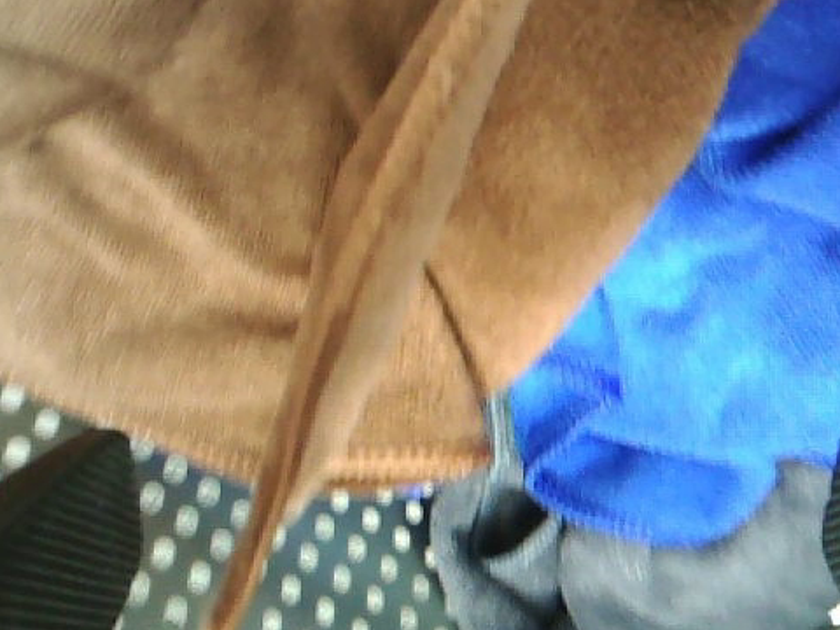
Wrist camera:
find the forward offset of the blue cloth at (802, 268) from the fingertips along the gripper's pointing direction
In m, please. 0.052 m.
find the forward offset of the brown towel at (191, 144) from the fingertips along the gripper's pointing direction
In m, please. 0.074 m.
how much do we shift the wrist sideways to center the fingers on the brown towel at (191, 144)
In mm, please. 59 mm to the left.
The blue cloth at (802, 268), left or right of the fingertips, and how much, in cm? 6.2 cm to the right.
